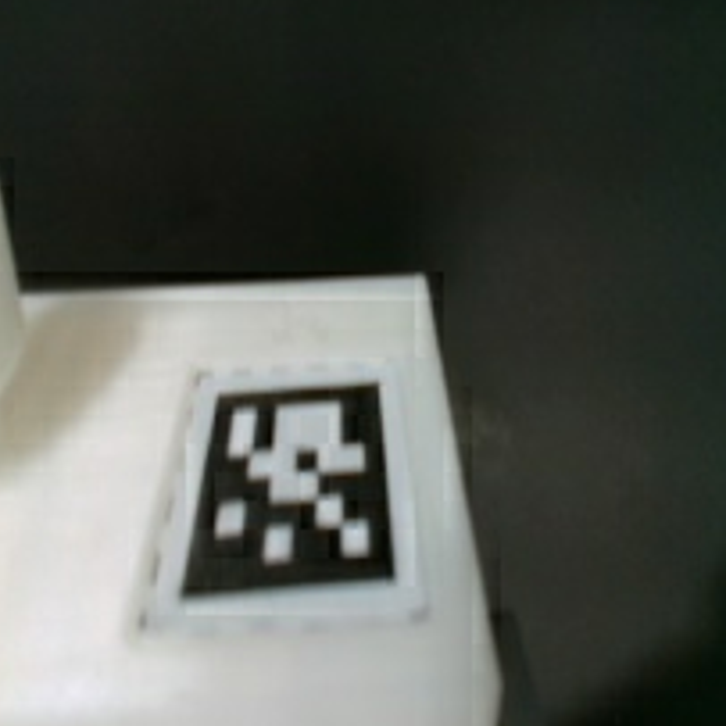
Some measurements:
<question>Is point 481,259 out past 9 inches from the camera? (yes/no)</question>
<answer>No</answer>
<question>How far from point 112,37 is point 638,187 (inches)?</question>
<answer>3.5 inches</answer>
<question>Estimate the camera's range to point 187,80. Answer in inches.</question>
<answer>3.7 inches</answer>
